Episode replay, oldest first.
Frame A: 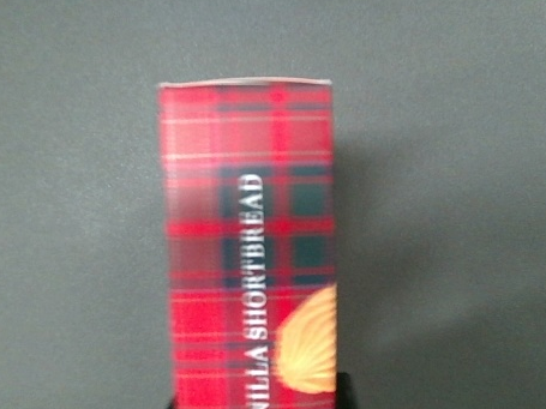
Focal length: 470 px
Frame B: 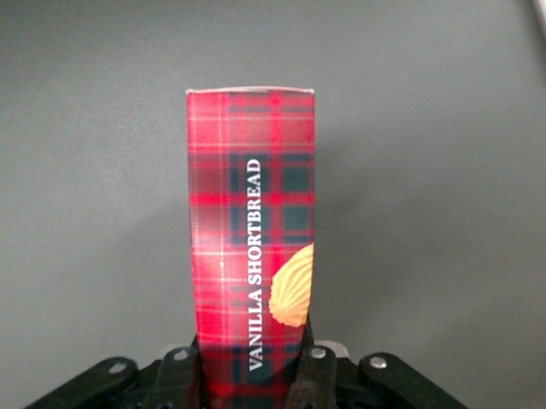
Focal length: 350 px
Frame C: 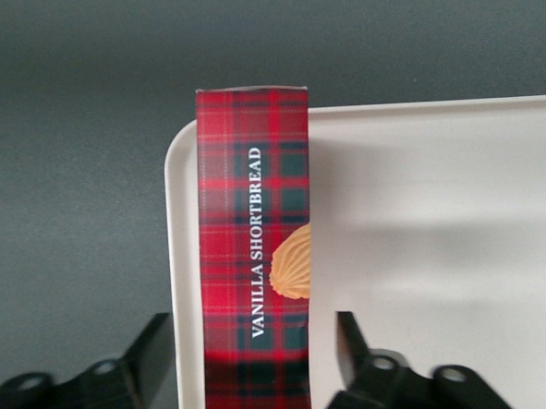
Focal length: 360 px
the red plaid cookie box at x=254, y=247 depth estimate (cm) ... 13.3
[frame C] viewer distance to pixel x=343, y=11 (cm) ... 23.1
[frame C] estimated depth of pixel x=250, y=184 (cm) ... 13.4
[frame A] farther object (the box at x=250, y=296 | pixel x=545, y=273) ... pixel x=545, y=273
